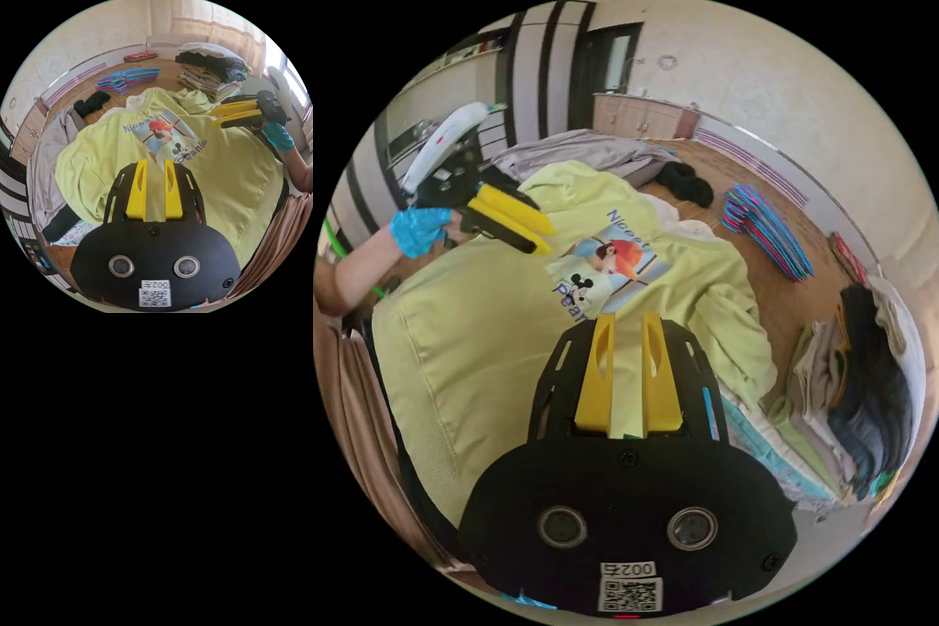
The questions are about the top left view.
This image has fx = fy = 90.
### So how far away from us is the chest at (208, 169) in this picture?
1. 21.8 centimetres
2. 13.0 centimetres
1

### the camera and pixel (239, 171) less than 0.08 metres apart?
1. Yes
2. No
2

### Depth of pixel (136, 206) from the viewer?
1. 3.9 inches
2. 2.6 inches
2

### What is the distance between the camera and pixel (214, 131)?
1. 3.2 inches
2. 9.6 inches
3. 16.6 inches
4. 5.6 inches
2

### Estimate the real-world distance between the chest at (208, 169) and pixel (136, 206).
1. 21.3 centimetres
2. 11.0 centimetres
1

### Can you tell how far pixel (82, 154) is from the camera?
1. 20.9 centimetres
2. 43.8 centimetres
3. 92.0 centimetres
1

